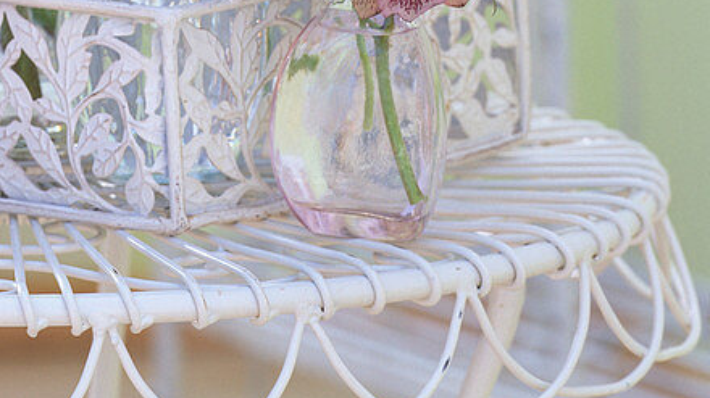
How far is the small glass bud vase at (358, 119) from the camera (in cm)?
170.3
